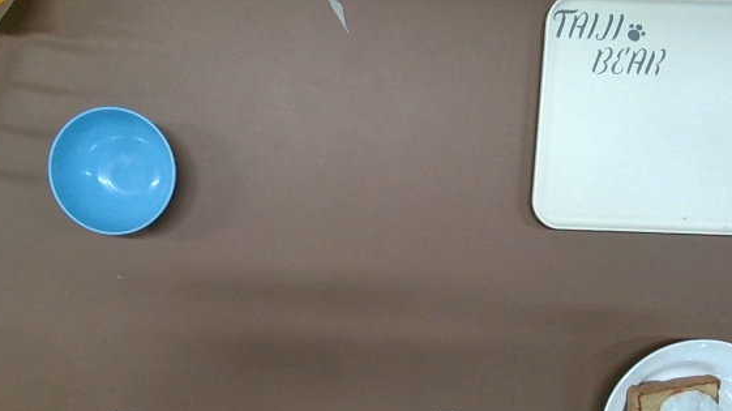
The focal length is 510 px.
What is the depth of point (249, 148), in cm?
58.0
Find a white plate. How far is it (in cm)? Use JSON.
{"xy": [694, 358], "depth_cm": 58.4}
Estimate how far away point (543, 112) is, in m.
0.57
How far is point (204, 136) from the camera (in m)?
0.58
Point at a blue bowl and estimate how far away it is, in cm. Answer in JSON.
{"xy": [111, 159], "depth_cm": 56.6}
